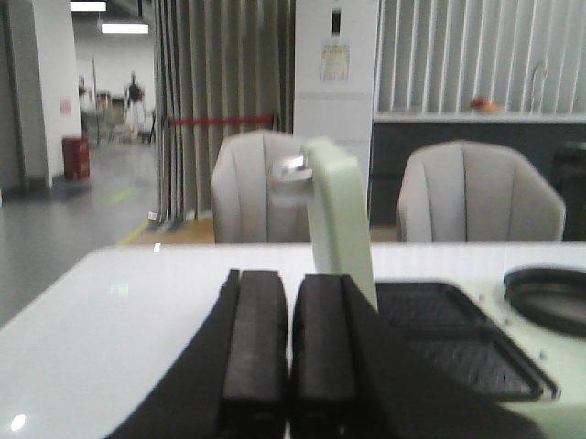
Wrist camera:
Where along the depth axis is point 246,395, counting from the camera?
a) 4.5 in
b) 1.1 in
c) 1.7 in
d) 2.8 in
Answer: d
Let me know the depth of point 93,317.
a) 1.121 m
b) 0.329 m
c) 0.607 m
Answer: c
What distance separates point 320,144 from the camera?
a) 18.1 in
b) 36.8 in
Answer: a
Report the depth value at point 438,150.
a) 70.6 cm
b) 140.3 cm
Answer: b
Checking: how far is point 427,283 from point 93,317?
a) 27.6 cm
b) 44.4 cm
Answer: b
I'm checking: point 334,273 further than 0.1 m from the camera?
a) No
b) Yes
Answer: b
